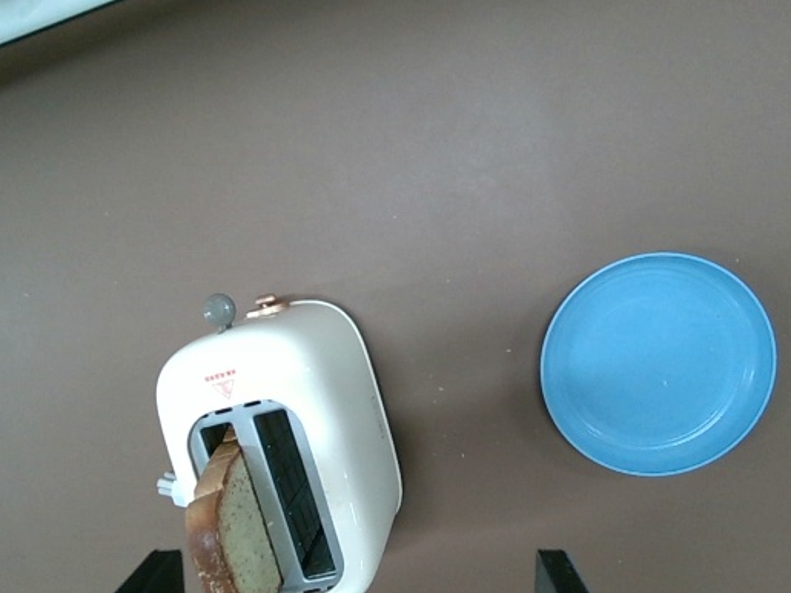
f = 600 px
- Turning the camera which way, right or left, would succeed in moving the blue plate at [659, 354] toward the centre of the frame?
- Right.
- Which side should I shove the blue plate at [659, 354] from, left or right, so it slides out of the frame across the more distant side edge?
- Right.
